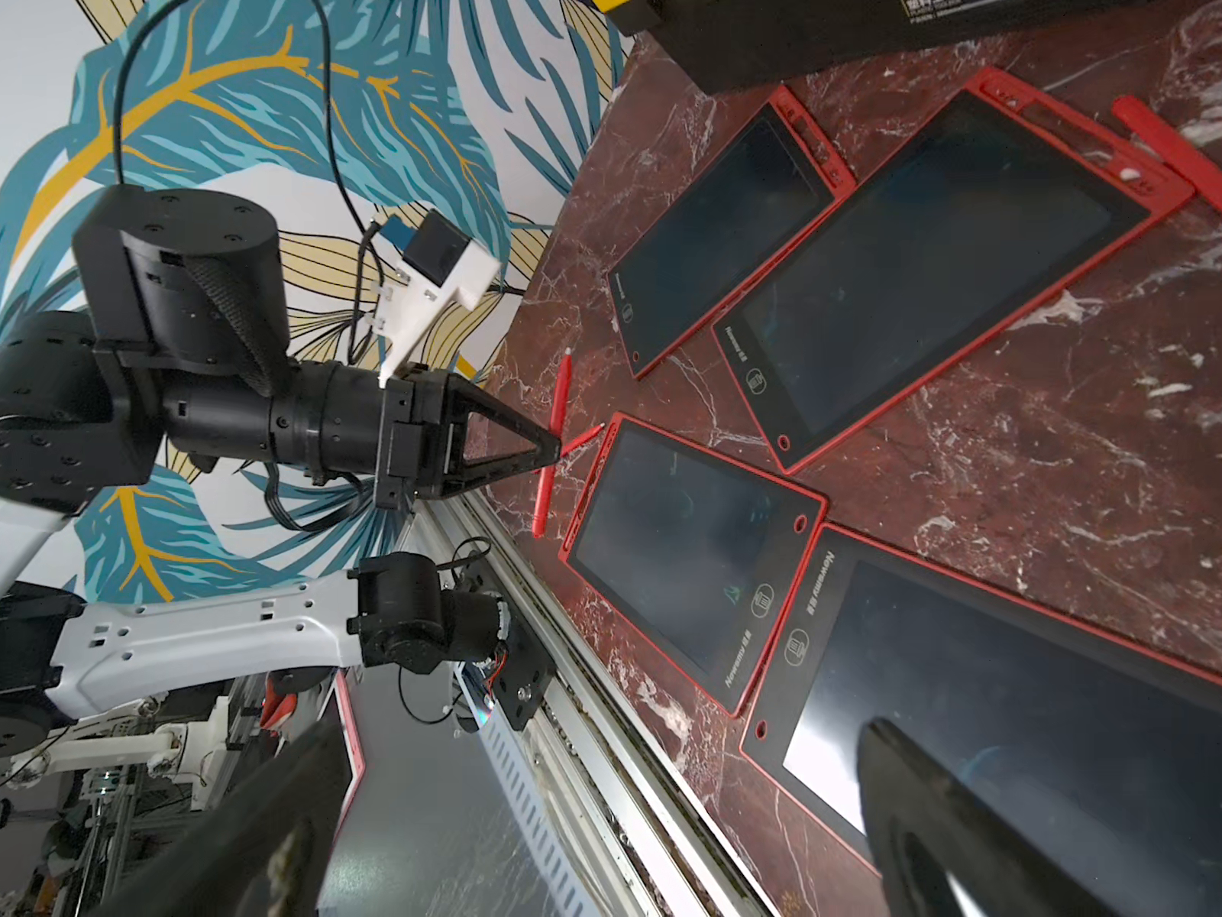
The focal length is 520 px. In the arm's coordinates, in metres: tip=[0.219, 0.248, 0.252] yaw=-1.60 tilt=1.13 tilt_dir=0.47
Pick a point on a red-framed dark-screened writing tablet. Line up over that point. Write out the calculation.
Red-framed dark-screened writing tablet: at (687, 539)
Spot straight below the gripper: (952, 736)
Error right in the picture ≈ -0.145 m
Error up in the picture ≈ 0.122 m
Picture right, in the arm's axes = (cos(yaw), sin(yaw)) = (cos(-1.60), sin(-1.60)) = (-0.029, -1.000)
Picture up, in the arm's axes = (-sin(yaw), cos(yaw)) = (1.000, -0.029)
Move = error right × picture right + error up × picture up = -0.145 × (-0.029, -1.000) + 0.122 × (1.000, -0.029) = (0.126, 0.141) m
Goal = tip + move = (0.219, 0.248) + (0.126, 0.141) = (0.345, 0.389) m
Distance to move = √(0.126² + 0.141²) = 0.189 m
Already lined up (within 0.02 m)? 0.189 ≥ 0.02, so no
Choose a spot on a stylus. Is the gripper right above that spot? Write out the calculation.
Stylus: at (1166, 141)
Spot straight below the gripper: (952, 736)
Error right in the picture ≈ 0.152 m
Error up in the picture ≈ 0.237 m
Picture right, in the arm's axes = (cos(yaw), sin(yaw)) = (cos(-1.60), sin(-1.60)) = (-0.029, -1.000)
Picture up, in the arm's axes = (-sin(yaw), cos(yaw)) = (1.000, -0.029)
Move = error right × picture right + error up × picture up = 0.152 × (-0.029, -1.000) + 0.237 × (1.000, -0.029) = (0.233, -0.159) m
Goal = tip + move = (0.219, 0.248) + (0.233, -0.159) = (0.452, 0.089) m
Distance to move = √(0.233² + (-0.159)²) = 0.282 m
Lined up (within 0.02 m)? 0.282 ≥ 0.02, so no
